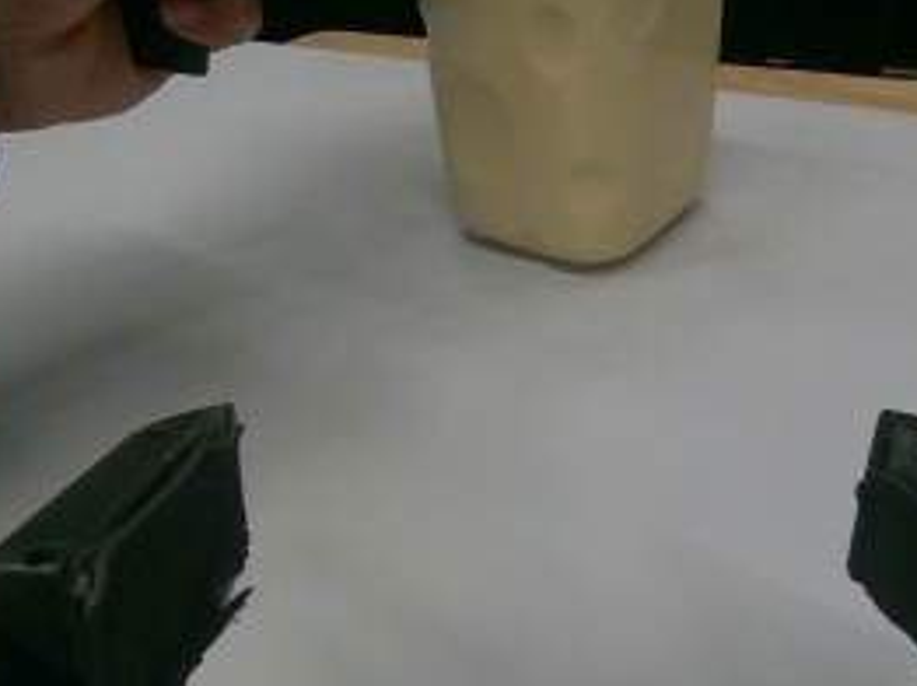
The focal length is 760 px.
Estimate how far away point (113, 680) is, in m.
0.067
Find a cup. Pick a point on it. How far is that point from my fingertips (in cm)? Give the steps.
Where the fingertips would meet: pixel (530, 467), depth ≈ 11.2 cm
Cup: pixel (572, 110), depth ≈ 23.6 cm
Ahead = object depth − fingertip depth = 23.6 − 11.2 = 12.4 cm
Right of the fingertips ≈ 2.3 cm
Down from the fingertips ≈ -10.2 cm
Total distance = √(ahead² + right² + down²) = √(12.4² + 2.3² + (-10.2)²) = 16.2 cm
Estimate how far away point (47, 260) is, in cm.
35.3
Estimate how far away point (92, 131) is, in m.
0.485
